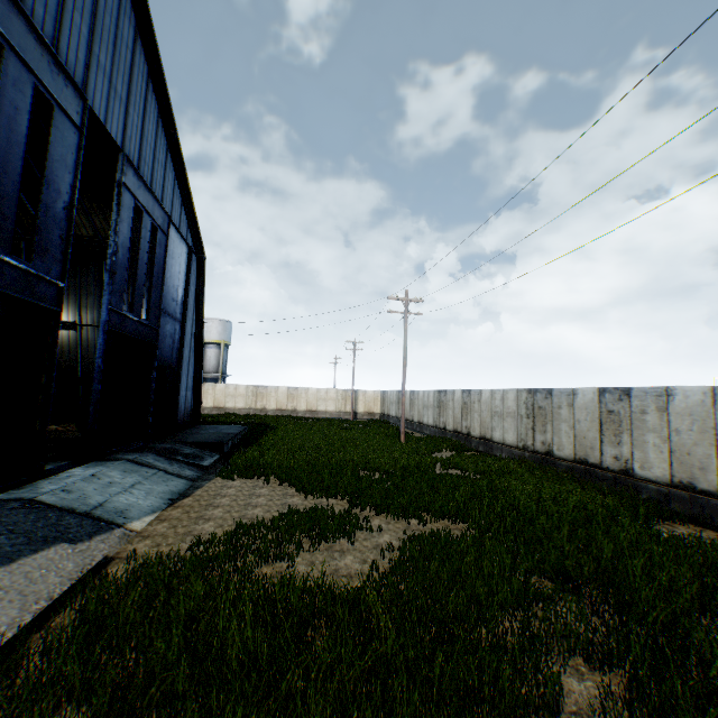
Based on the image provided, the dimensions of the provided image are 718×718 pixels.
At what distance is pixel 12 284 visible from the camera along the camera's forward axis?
8.04m

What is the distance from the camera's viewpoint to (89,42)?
1048 centimetres

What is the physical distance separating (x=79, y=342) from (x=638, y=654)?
2787 cm

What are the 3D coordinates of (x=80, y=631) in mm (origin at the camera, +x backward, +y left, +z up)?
(-3775, 2932, -2861)

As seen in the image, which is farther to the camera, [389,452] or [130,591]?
[389,452]

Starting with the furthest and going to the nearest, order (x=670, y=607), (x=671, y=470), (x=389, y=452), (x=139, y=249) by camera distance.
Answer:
(x=389, y=452) → (x=139, y=249) → (x=671, y=470) → (x=670, y=607)

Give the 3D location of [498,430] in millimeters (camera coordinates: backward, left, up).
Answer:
(-19422, -7556, -3854)

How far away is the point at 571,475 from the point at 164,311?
19.5 meters

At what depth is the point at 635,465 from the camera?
38.1 ft

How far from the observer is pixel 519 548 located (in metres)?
7.14

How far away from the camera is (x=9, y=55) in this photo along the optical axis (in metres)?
7.59

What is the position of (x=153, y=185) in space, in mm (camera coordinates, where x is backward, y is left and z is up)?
(-15414, 8839, 7442)

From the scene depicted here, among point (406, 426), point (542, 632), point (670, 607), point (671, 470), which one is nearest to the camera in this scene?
point (542, 632)

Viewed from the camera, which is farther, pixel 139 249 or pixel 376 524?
pixel 139 249

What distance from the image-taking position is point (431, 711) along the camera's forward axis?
3162 mm

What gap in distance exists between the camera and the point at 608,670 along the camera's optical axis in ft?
14.0

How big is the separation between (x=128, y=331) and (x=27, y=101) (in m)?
7.38

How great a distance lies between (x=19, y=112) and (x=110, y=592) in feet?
33.0

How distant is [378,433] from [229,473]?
52.2 ft

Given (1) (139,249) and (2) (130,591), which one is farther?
(1) (139,249)

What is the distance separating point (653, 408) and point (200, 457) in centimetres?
1631

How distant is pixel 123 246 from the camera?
12891 millimetres

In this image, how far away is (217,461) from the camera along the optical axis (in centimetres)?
1563
